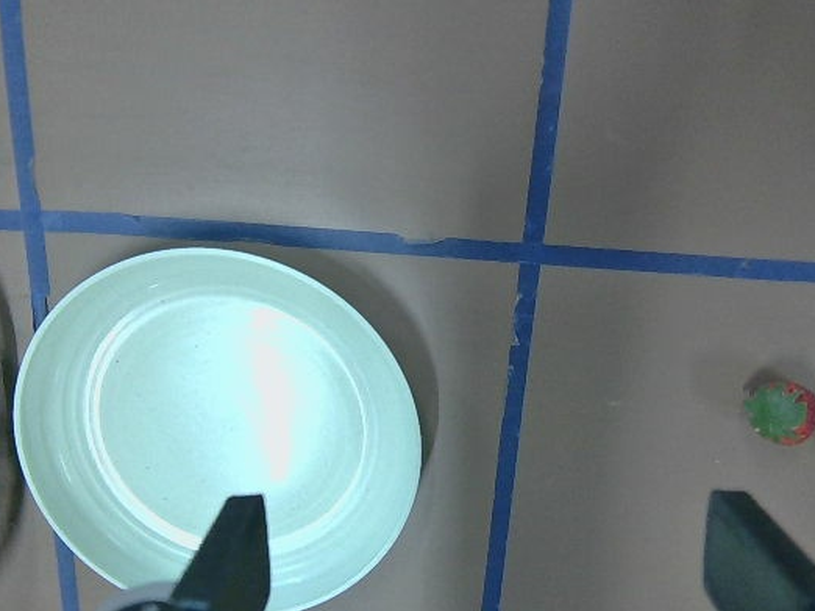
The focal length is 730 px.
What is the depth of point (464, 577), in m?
0.400
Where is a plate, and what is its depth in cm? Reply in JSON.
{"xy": [195, 377], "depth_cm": 36.2}
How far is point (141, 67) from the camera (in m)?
0.323
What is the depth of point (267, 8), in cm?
31.4
